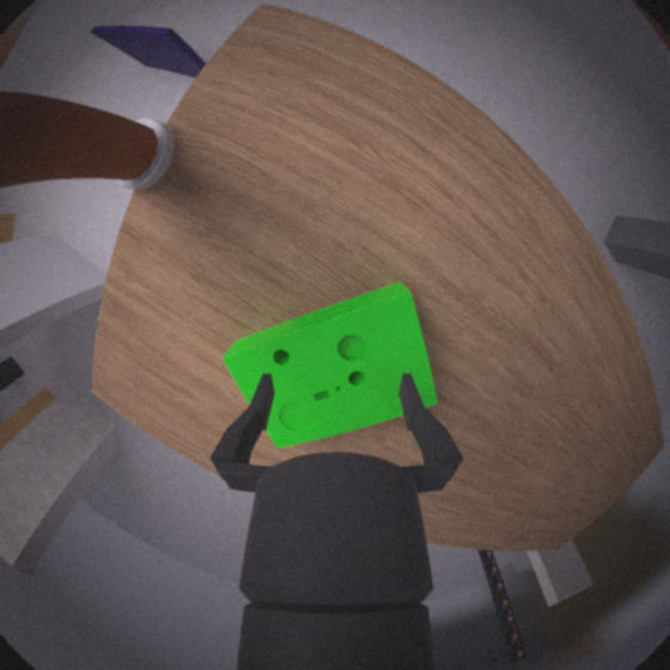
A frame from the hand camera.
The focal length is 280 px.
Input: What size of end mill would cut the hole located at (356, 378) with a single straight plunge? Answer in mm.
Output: 18
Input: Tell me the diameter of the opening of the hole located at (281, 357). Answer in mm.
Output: 18
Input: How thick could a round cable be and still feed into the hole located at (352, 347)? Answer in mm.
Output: 28
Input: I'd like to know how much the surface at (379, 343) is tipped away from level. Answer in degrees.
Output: 0
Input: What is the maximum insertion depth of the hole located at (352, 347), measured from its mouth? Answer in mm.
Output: 8
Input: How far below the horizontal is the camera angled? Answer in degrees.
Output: 68
